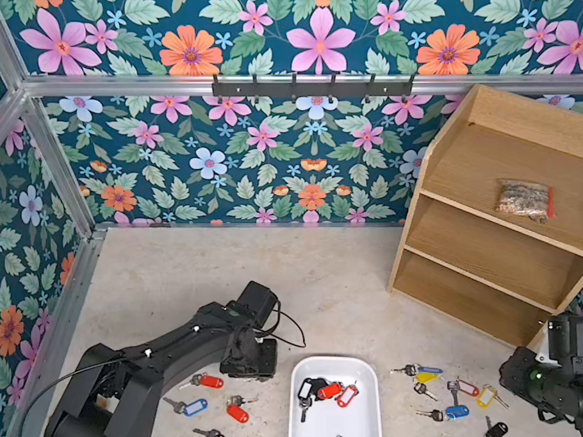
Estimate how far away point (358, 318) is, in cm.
105.1
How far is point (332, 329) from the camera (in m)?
1.041
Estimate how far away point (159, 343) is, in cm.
56.5
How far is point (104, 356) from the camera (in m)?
0.505
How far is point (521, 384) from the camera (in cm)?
69.0
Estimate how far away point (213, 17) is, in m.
0.860
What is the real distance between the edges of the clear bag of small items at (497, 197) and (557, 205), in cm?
9.7
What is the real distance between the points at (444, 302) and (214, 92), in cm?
66.8
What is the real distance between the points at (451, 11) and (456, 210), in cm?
36.4
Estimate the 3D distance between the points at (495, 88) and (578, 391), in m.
0.638
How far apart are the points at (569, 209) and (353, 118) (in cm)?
46.7
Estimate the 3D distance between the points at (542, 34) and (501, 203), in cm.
35.9
